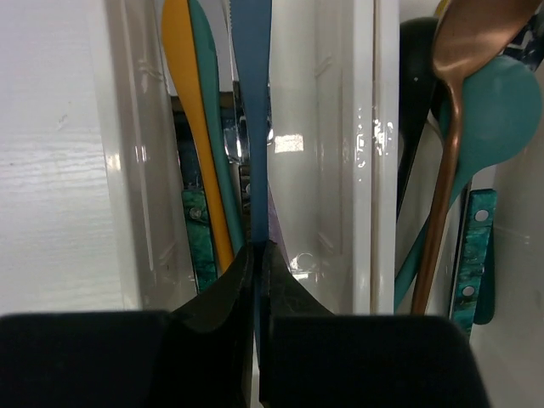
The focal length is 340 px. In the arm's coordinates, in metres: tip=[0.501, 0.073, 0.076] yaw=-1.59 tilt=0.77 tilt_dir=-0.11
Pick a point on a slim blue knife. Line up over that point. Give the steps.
Slim blue knife: at (252, 102)
Going straight down, the gripper lands at: (259, 234)
Gap right in the image: about -0.003 m
Gap up in the image: about 0.060 m
Image right, in the arm's axes = (cos(yaw), sin(yaw)) = (cos(-1.59), sin(-1.59)) = (-0.019, -1.000)
Image up, in the arm's axes = (-sin(yaw), cos(yaw)) = (1.000, -0.019)
Move = gap right * image right + gap up * image up = -0.003 * (-0.019, -1.000) + 0.060 * (1.000, -0.019) = (0.060, 0.002) m
New position = tip + move = (0.501, 0.073) + (0.060, 0.002) = (0.561, 0.075) m
Distance to move = sqrt(0.060^2 + 0.002^2) = 0.060 m
Lined up before the move (within 0.02 m)? 0.060 >= 0.02, so no
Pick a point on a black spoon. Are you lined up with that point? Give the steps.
Black spoon: at (416, 76)
Going straight down, the gripper lands at: (259, 234)
Gap right in the image: about 0.065 m
Gap up in the image: about 0.072 m
Image right, in the arm's axes = (cos(yaw), sin(yaw)) = (cos(-1.59), sin(-1.59)) = (-0.019, -1.000)
Image up, in the arm's axes = (-sin(yaw), cos(yaw)) = (1.000, -0.019)
Move = gap right * image right + gap up * image up = 0.065 * (-0.019, -1.000) + 0.072 * (1.000, -0.019) = (0.071, -0.066) m
New position = tip + move = (0.501, 0.073) + (0.071, -0.066) = (0.572, 0.007) m
Distance to move = sqrt(0.071^2 + (-0.066)^2) = 0.097 m
Lined up (within 0.02 m)? 0.097 >= 0.02, so no
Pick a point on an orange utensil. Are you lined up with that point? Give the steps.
Orange utensil: at (191, 110)
Going straight down, the gripper lands at: (259, 234)
Gap right in the image: about -0.031 m
Gap up in the image: about 0.063 m
Image right, in the arm's axes = (cos(yaw), sin(yaw)) = (cos(-1.59), sin(-1.59)) = (-0.019, -1.000)
Image up, in the arm's axes = (-sin(yaw), cos(yaw)) = (1.000, -0.019)
Move = gap right * image right + gap up * image up = -0.031 * (-0.019, -1.000) + 0.063 * (1.000, -0.019) = (0.064, 0.030) m
New position = tip + move = (0.501, 0.073) + (0.064, 0.030) = (0.565, 0.103) m
Distance to move = sqrt(0.064^2 + 0.030^2) = 0.071 m
Lined up (within 0.02 m)? 0.071 >= 0.02, so no
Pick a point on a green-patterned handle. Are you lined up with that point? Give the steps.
Green-patterned handle: at (197, 229)
Going straight down, the gripper lands at: (259, 234)
Gap right in the image: about -0.031 m
Gap up in the image: about 0.005 m
Image right, in the arm's axes = (cos(yaw), sin(yaw)) = (cos(-1.59), sin(-1.59)) = (-0.019, -1.000)
Image up, in the arm's axes = (-sin(yaw), cos(yaw)) = (1.000, -0.019)
Move = gap right * image right + gap up * image up = -0.031 * (-0.019, -1.000) + 0.005 * (1.000, -0.019) = (0.006, 0.031) m
New position = tip + move = (0.501, 0.073) + (0.006, 0.031) = (0.507, 0.104) m
Distance to move = sqrt(0.006^2 + 0.031^2) = 0.032 m
Lined up (within 0.02 m)? 0.032 >= 0.02, so no
